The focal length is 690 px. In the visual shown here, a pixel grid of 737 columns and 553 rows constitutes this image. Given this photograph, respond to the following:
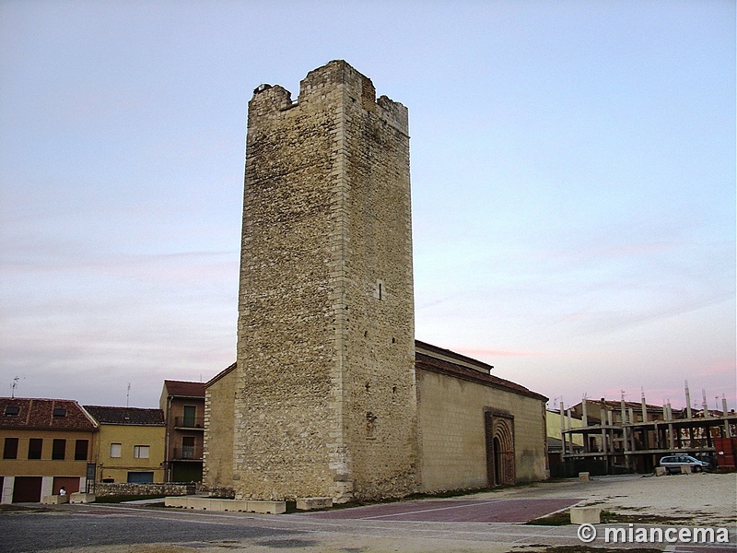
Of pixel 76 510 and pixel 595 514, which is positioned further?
pixel 76 510

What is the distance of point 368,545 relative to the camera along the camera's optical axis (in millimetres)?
10039

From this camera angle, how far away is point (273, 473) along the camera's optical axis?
20688 mm

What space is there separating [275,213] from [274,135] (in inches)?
114

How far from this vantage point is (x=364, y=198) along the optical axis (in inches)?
887

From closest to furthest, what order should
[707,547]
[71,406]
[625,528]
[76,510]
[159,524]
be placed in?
1. [707,547]
2. [625,528]
3. [159,524]
4. [76,510]
5. [71,406]

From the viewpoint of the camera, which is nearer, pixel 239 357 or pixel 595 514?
pixel 595 514

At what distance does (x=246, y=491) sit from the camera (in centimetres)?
2114

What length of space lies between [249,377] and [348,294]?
4315 millimetres

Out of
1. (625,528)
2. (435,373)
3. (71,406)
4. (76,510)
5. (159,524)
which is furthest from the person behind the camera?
(71,406)

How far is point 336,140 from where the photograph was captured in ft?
72.1

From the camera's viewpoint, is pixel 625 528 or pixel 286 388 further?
pixel 286 388

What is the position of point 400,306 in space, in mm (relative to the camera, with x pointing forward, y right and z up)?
(23578, 1084, -1021)

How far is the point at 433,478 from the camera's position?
23.5 metres

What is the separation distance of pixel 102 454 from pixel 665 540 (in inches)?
1474

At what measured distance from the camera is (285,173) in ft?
75.2

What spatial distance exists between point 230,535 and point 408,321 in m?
13.1

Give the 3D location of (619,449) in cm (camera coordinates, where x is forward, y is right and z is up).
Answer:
(4584, 1665, -1146)

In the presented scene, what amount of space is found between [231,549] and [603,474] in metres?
32.3

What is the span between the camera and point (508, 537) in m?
10.5

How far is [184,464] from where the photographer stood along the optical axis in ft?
139

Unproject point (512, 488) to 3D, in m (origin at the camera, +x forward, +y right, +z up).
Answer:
(27.22, 5.68, -8.33)

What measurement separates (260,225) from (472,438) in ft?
38.3
